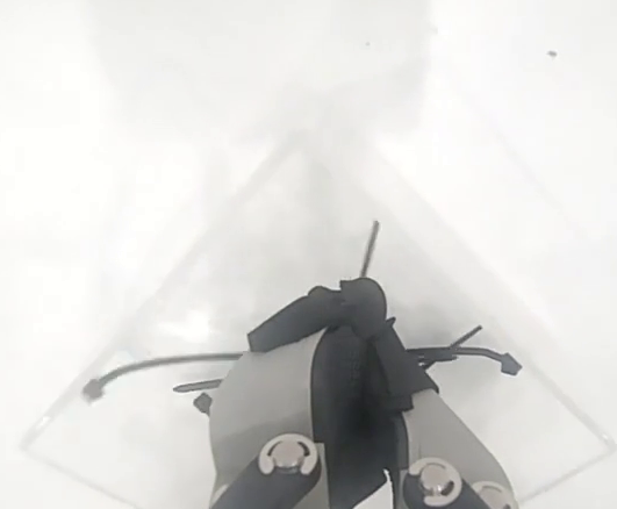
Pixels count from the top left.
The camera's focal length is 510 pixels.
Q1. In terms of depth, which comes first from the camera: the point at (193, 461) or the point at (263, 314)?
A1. point at (263, 314)

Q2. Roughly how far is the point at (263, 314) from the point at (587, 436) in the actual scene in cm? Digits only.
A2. 10.8

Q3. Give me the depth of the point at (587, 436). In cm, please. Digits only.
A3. 14.6

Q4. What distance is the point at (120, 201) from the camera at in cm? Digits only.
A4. 13.4

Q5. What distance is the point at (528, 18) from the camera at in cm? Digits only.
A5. 10.9

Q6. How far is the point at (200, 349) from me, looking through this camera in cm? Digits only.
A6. 14.8

